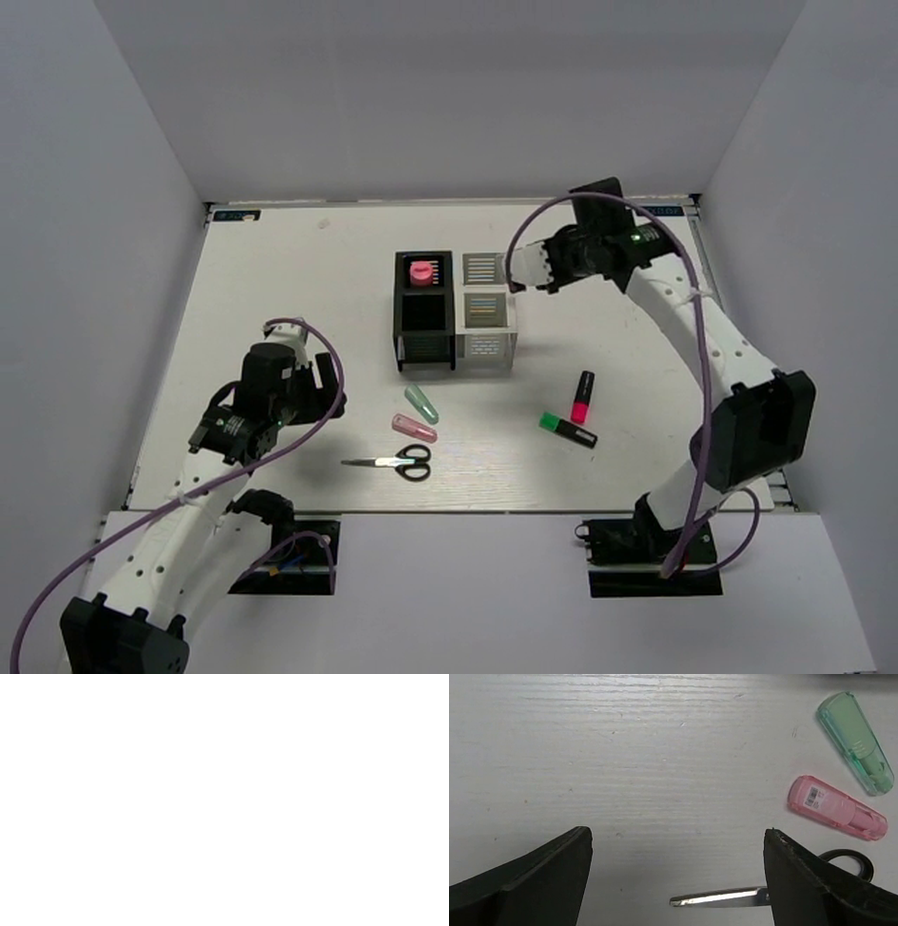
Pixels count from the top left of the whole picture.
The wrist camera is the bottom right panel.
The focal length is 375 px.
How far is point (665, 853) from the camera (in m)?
0.26
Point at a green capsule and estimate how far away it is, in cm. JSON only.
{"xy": [853, 741], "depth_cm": 26.6}
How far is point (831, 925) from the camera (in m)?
0.08
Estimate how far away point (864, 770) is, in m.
0.27
